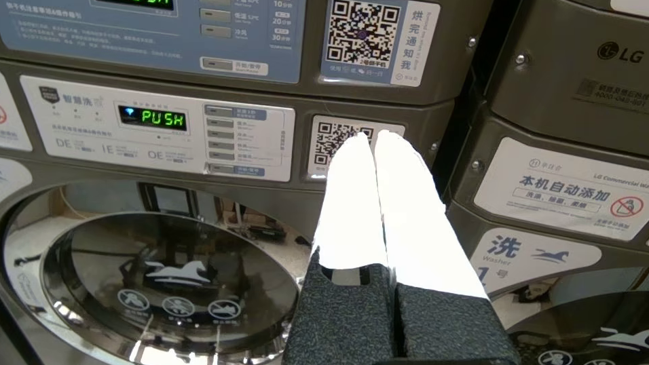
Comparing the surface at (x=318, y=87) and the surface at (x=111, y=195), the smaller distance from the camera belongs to the surface at (x=318, y=87).
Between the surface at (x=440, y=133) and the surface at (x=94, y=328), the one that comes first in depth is the surface at (x=440, y=133).
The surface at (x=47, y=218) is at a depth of 0.613 metres.
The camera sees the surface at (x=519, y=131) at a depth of 0.455 metres.
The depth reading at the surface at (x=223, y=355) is 0.851 metres.
